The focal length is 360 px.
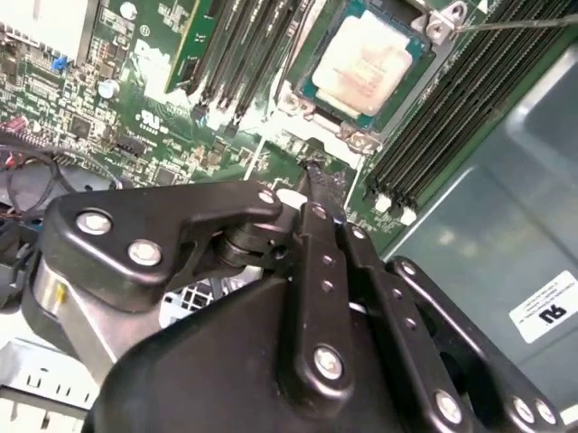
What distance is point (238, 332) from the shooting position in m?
0.067

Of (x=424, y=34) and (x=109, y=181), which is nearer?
(x=424, y=34)

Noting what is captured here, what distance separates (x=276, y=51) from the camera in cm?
19.3

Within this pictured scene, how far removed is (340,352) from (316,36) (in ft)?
0.562

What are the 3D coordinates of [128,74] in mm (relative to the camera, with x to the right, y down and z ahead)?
(-91, -80, 204)

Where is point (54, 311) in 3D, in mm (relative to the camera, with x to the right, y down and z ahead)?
(-48, 20, 74)

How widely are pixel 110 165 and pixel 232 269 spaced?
170 millimetres

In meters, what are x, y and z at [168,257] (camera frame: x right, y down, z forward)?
(-0.024, 0.009, 0.073)

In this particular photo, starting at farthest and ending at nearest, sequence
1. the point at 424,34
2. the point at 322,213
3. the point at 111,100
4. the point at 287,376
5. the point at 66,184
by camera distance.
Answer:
the point at 66,184, the point at 111,100, the point at 424,34, the point at 322,213, the point at 287,376

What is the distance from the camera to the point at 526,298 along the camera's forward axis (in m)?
0.152

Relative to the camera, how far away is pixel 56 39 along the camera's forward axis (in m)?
0.187

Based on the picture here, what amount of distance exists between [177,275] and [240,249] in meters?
0.022

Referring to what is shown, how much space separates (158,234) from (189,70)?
5.39 inches

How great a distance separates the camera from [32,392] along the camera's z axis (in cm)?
24.1

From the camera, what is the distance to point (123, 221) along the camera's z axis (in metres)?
0.074

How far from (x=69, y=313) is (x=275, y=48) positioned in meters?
0.167

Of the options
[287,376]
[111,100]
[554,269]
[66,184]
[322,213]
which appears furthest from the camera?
[66,184]

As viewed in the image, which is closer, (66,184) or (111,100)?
(111,100)

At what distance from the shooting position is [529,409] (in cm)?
8.2

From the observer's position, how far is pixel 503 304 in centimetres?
16.1

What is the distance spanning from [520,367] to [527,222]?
0.066 m

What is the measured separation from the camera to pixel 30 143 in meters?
0.226

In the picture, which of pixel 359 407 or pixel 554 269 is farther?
pixel 554 269
